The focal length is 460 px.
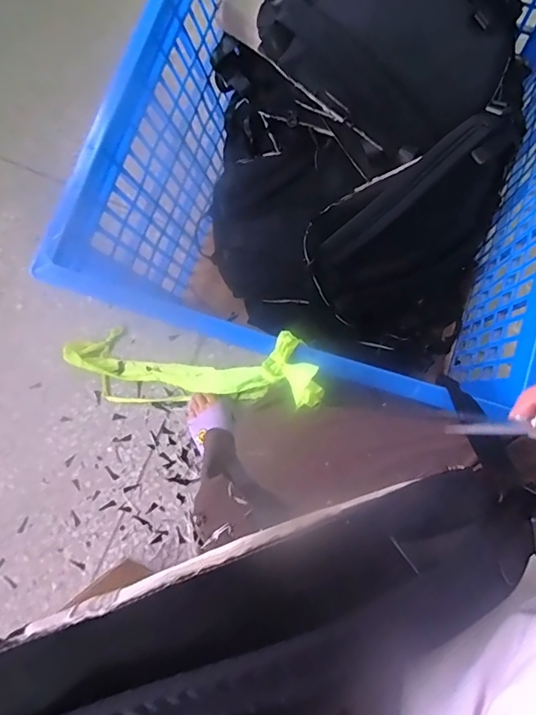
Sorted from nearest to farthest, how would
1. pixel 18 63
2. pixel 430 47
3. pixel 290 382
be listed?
1. pixel 290 382
2. pixel 430 47
3. pixel 18 63

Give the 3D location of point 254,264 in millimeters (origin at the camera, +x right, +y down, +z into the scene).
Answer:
(-20, -188, 911)

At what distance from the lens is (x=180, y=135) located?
2.533 ft

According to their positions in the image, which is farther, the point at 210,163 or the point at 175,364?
the point at 175,364

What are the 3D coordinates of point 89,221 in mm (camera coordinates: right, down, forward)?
(-224, -181, 630)

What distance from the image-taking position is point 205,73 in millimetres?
777

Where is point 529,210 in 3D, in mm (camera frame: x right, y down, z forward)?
(420, -238, 665)

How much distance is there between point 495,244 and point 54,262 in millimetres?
715

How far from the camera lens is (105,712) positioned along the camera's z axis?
0.872 ft

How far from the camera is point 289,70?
2.180 ft

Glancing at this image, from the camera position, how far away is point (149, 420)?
3.427ft

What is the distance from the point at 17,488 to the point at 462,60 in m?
1.17

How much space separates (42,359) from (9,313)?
0.13 meters

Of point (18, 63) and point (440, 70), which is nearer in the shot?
point (440, 70)

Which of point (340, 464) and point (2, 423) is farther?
point (2, 423)

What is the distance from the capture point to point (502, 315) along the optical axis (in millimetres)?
664

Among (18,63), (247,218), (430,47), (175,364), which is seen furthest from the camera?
(18,63)

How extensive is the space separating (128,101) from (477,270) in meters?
0.67

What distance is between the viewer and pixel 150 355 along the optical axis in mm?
1063

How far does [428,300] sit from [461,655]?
63.3cm

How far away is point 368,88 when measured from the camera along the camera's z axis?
65.0 centimetres

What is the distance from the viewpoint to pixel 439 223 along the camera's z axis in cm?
73.1

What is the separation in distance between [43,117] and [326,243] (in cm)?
80.5
